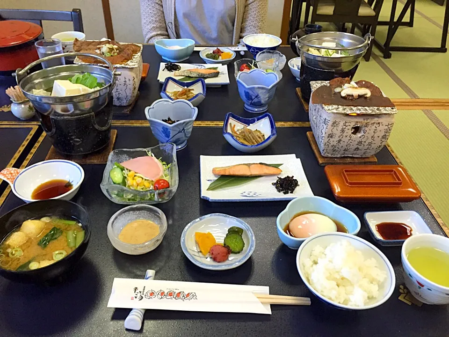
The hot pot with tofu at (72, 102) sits 29 in from the camera.
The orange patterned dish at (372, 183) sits 30 in from the camera.
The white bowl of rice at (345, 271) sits 23 in from the camera.
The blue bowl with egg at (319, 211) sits 28 in from the camera.
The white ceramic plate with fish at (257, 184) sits 30 in from the camera.
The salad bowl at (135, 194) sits 28 in from the camera.
